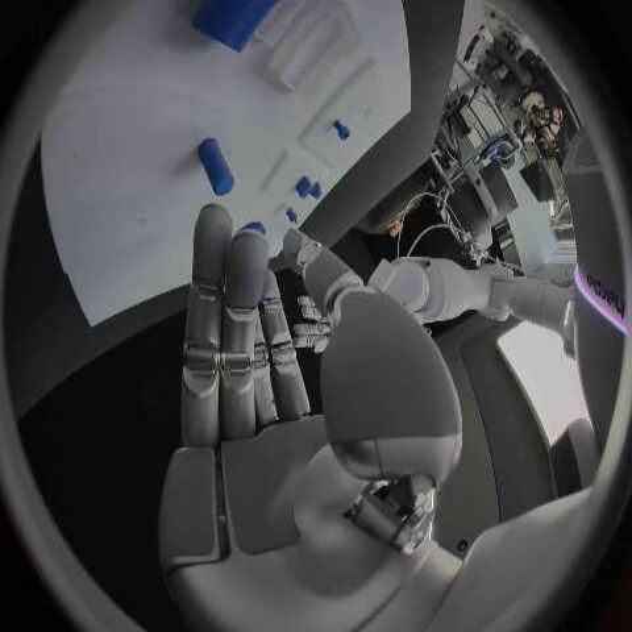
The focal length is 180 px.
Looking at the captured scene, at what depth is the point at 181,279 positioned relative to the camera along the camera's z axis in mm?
221

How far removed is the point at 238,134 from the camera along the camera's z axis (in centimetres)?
11.4

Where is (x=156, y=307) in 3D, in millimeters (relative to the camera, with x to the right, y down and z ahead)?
(-256, -10, 221)

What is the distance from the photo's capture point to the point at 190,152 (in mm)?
92

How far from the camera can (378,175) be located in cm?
38.9

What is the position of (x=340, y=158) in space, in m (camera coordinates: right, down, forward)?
(0.046, -0.200, 0.236)

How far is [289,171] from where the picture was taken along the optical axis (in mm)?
199

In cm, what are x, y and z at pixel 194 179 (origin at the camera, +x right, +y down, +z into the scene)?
(-10.1, -9.4, 11.5)

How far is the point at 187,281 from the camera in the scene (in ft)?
0.78

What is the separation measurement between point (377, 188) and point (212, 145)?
20.40 inches

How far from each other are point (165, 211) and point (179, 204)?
1.5 cm

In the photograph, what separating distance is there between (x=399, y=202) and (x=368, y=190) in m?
0.99

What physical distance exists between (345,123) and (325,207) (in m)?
0.22

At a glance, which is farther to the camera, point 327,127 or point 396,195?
point 396,195

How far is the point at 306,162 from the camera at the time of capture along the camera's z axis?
20.2cm

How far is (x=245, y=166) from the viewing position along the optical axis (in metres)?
0.15

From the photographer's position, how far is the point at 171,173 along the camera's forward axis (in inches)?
3.65

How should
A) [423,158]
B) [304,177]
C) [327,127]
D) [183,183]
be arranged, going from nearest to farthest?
[183,183] < [327,127] < [304,177] < [423,158]

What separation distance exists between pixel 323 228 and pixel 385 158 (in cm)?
23.8

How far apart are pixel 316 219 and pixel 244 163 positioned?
0.950 ft

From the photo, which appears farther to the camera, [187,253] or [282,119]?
[187,253]

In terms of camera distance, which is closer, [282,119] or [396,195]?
[282,119]

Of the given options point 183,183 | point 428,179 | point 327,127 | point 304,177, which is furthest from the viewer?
point 428,179
